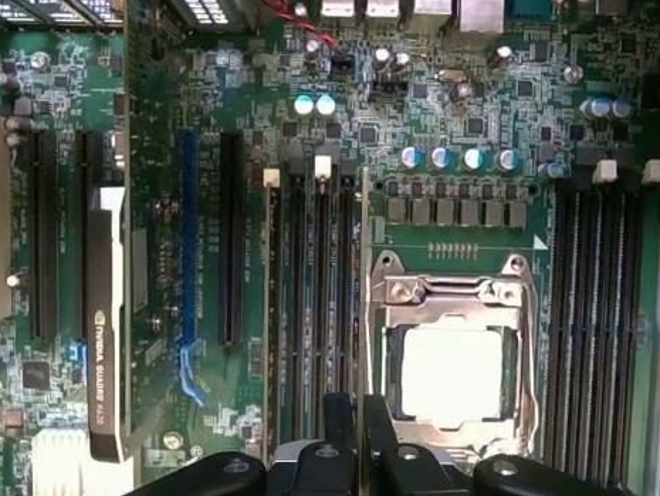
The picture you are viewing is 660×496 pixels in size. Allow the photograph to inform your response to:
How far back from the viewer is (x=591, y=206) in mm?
242

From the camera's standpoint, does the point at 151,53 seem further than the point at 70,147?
No

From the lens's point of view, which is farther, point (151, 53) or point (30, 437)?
point (30, 437)

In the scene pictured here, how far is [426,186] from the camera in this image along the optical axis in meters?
0.24

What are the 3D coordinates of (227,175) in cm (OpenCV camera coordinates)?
(-4.4, -3.1, 23.6)

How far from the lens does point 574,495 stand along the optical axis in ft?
0.30

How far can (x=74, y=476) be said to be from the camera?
9.36 inches

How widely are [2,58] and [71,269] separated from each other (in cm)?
9.5

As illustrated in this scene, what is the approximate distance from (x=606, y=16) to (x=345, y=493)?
0.21 metres

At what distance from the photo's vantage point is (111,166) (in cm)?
23.8

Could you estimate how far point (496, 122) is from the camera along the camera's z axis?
24.1 centimetres

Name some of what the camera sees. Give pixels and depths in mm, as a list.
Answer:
- silver CPU socket (450,367): 242 mm

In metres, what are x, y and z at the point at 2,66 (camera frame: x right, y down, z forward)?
(-0.141, -0.078, 0.233)

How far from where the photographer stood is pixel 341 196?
23.6 centimetres

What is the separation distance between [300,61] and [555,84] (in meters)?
0.11

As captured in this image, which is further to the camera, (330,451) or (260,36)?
(260,36)

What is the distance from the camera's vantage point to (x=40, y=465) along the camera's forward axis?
23.6cm

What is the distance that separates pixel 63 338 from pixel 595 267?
0.24 meters
